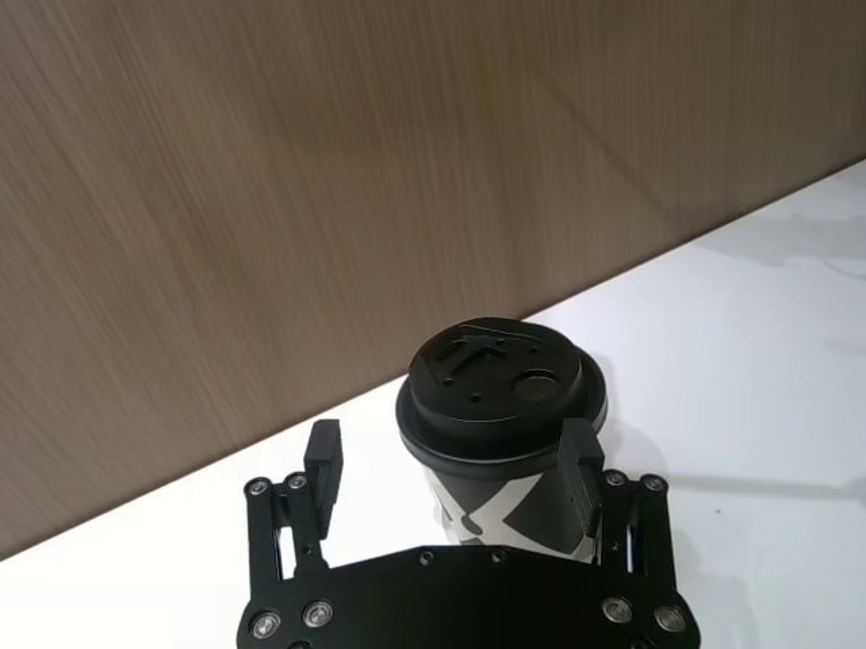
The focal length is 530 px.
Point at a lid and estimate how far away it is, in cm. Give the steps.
Pixel: (491, 388)
Edge pixels: (398, 398), (605, 398)
Apparent size = 605 - 398 = 207 px
Physical size ≈ 8.6 cm
Depth = focal length × physical size / apparent size = 530 × 8.6 / 207 = 22.0 cm
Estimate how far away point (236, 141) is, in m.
0.31
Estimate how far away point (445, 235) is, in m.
0.40
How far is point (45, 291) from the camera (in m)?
0.29
